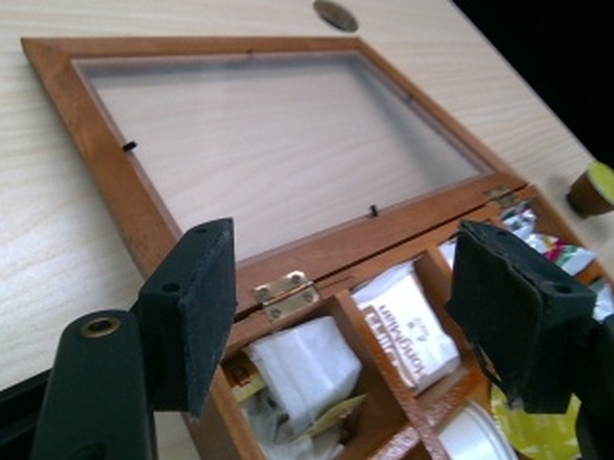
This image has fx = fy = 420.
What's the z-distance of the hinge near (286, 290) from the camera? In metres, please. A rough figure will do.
0.17m.
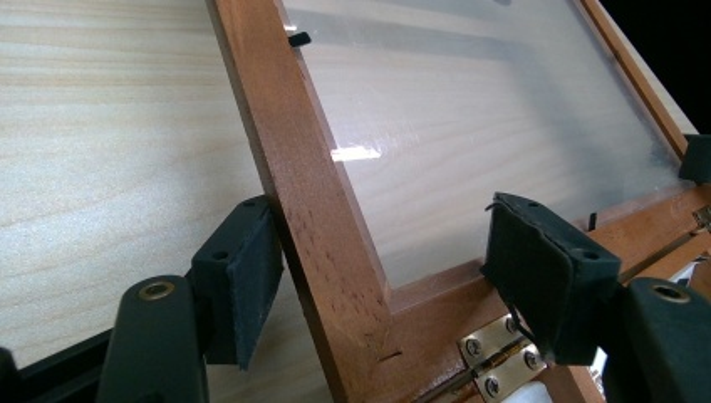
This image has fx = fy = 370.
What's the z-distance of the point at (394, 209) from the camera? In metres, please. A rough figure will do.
0.16m.
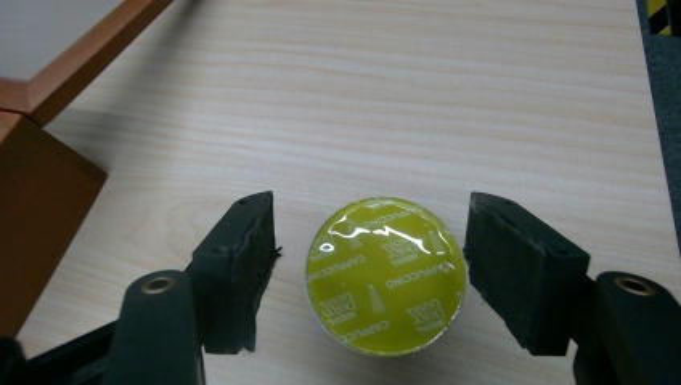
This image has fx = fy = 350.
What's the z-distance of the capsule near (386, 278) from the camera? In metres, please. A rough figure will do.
0.11m.
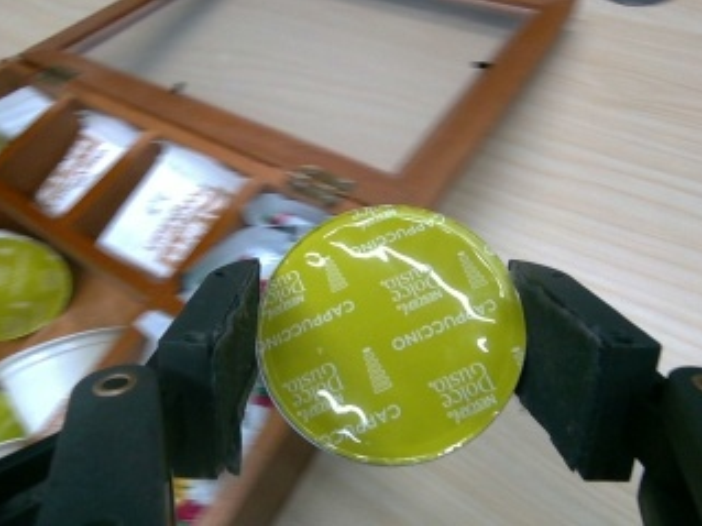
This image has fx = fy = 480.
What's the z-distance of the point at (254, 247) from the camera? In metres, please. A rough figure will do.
0.18m.
